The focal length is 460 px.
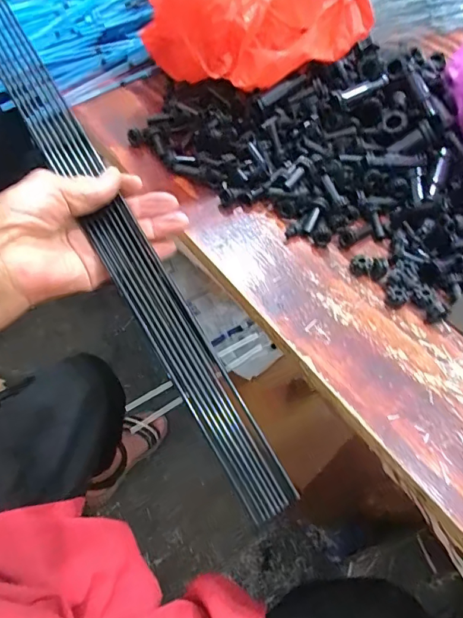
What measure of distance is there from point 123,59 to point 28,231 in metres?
0.463

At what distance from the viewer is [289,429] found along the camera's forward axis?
1.102m

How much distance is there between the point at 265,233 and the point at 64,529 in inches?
14.66

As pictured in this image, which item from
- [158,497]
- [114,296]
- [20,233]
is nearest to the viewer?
[20,233]

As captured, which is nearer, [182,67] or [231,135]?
[231,135]

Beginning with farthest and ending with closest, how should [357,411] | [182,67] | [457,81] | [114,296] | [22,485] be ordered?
[114,296]
[182,67]
[457,81]
[22,485]
[357,411]

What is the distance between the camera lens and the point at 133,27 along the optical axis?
630 millimetres

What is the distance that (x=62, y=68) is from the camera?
60.8cm

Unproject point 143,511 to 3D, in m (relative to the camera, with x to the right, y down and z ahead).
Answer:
(-0.190, 0.435, 0.966)

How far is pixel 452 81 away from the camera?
530mm

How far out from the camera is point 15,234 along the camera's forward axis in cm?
26.6

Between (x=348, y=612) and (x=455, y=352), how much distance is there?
250mm

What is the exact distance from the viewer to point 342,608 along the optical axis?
41.7cm

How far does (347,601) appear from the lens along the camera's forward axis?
0.425 meters

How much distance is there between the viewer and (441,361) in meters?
0.394

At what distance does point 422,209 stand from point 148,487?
82.6cm

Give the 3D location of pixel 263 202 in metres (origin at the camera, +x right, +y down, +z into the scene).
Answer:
(0.032, -0.110, 0.488)

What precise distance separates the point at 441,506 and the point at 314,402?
0.833 meters

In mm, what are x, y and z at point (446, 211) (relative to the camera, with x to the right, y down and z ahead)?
(206, -93, 464)

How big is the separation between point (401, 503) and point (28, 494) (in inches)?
23.45

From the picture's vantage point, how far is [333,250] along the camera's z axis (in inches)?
18.13
